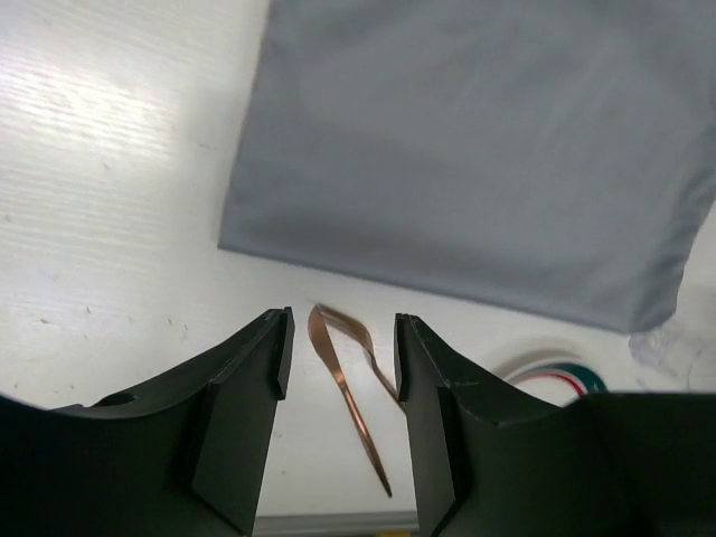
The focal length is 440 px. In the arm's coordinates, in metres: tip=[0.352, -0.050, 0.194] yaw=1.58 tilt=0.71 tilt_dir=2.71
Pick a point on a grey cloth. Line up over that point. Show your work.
Grey cloth: pixel (510, 153)
Where the gripper would land: (265, 237)
Gap right in the image: about 0.200 m
Gap up in the image: about 0.058 m
Image right, in the arm's axes = (cos(yaw), sin(yaw)) = (cos(1.58), sin(1.58)) = (-0.009, 1.000)
Image up, in the arm's axes = (-sin(yaw), cos(yaw)) = (-1.000, -0.009)
Move = gap right * image right + gap up * image up = 0.200 * (-0.009, 1.000) + 0.058 * (-1.000, -0.009) = (-0.060, 0.199) m
Goal = tip + move = (0.352, -0.050) + (-0.060, 0.199) = (0.292, 0.149) m
Distance to move = sqrt((-0.060)^2 + 0.199^2) = 0.208 m
Already lined up (within 0.02 m)? 0.208 >= 0.02, so no
